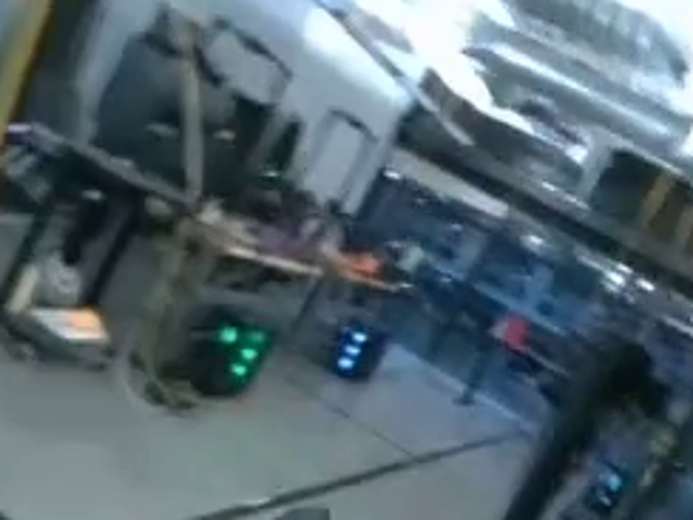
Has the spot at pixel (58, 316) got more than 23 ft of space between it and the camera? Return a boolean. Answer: false
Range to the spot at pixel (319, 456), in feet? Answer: approximately 15.9 ft
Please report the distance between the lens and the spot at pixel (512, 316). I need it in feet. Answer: approximately 16.8 ft
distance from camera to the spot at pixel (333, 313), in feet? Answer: approximately 18.1 ft
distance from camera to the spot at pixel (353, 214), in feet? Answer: approximately 17.8 ft
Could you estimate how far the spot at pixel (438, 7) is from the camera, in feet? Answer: approximately 16.8 ft
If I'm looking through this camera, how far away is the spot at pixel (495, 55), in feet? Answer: approximately 16.5 ft
